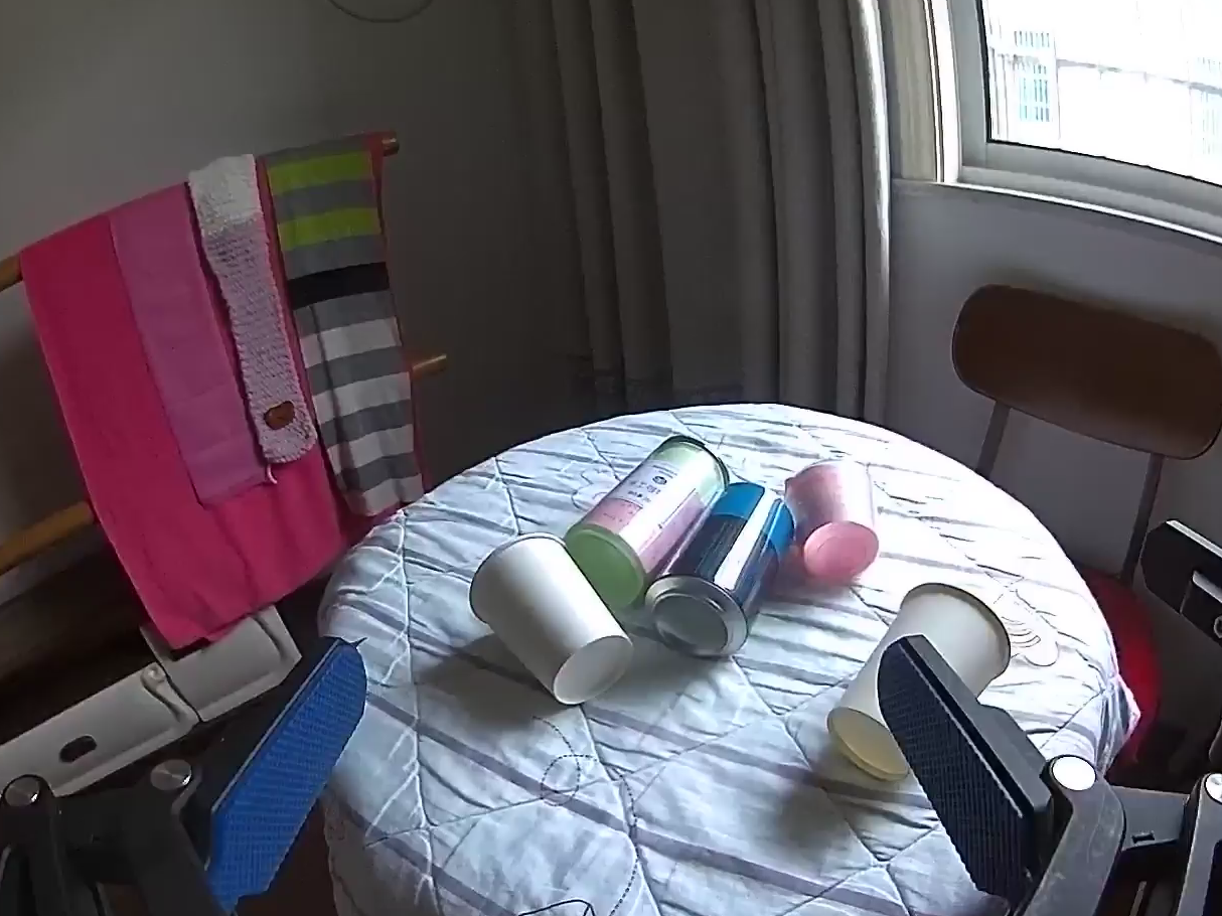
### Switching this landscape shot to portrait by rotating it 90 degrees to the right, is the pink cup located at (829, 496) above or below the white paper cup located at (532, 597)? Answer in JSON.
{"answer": "below"}

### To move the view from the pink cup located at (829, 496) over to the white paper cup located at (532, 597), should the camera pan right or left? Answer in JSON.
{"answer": "left"}

